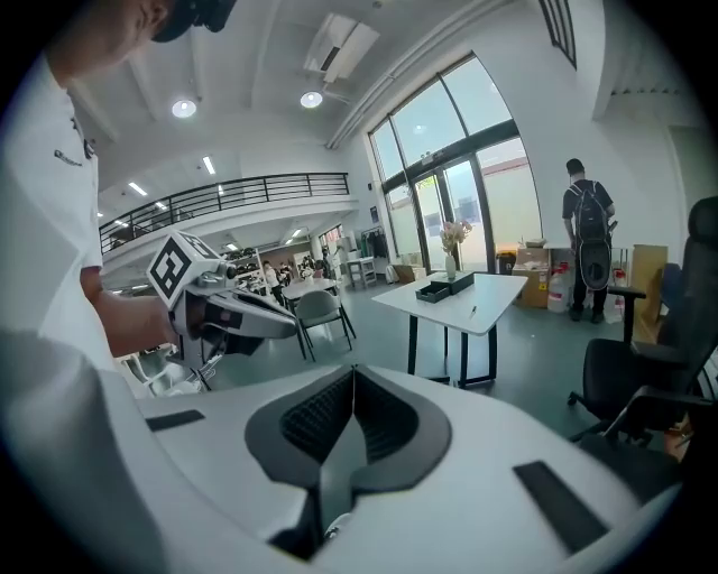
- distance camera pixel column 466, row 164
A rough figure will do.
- 100 inches
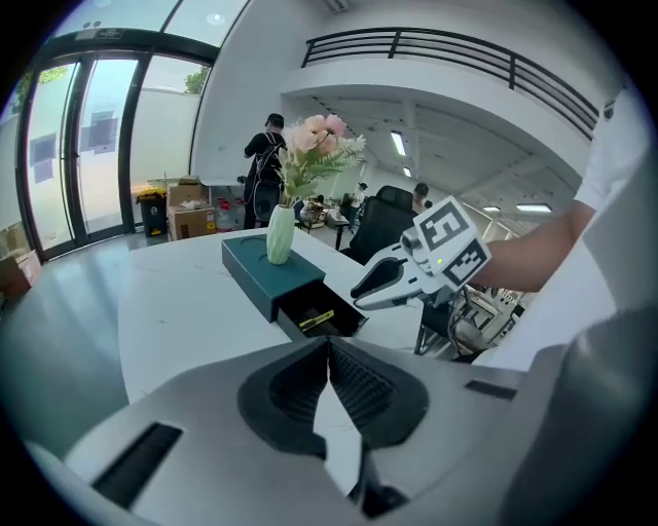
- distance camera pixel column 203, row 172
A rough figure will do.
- 66 inches
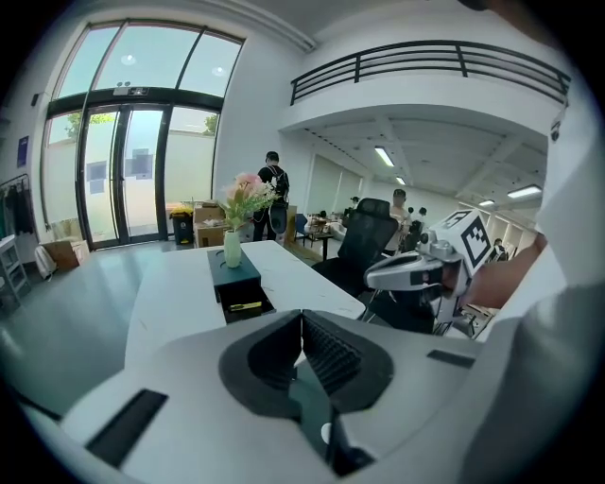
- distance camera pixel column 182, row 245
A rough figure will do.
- 82 inches
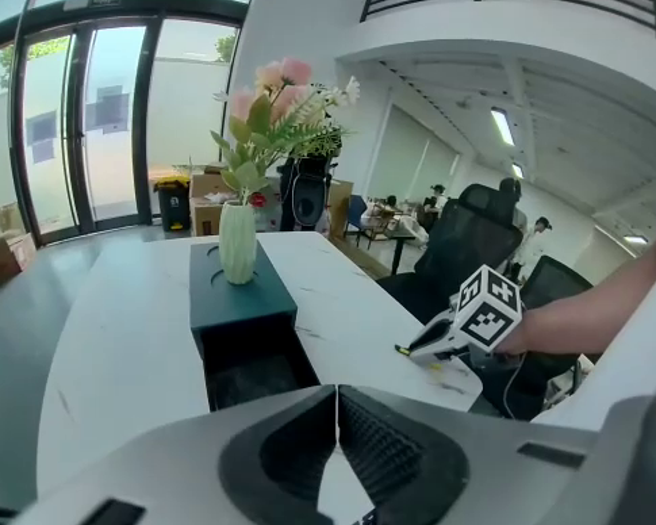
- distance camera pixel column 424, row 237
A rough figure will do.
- 180 inches
